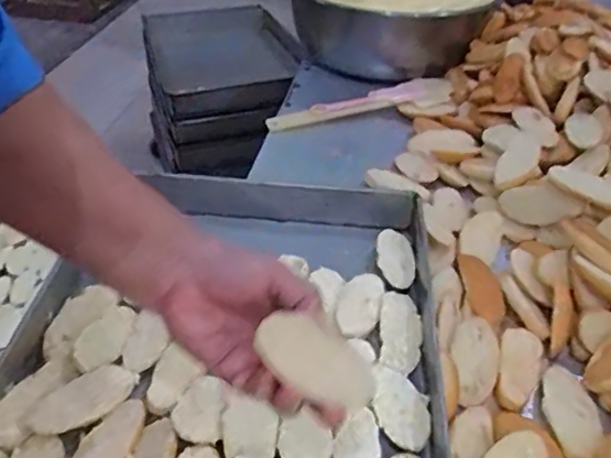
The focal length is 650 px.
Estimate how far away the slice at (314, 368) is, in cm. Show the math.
Endpoints: (269, 315), (359, 410)
Actual size ≈ 8.0 cm
Apparent size = √((359 - 269)² + (410 - 315)²) = 131 px
Depth = focal length · actual size / apparent size = 650 · 8.0 / 131 = 39.7 cm
